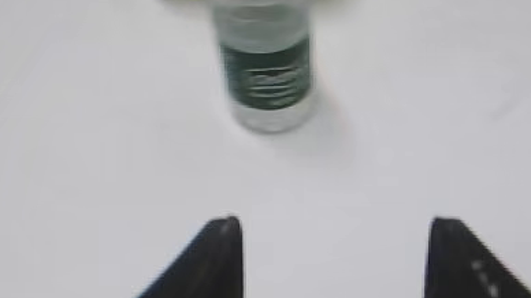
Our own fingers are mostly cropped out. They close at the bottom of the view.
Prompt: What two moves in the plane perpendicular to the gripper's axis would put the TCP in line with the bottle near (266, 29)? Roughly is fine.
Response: left by 0.03 m, down by 0.03 m

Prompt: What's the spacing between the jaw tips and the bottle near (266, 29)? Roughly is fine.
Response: 0.27 m

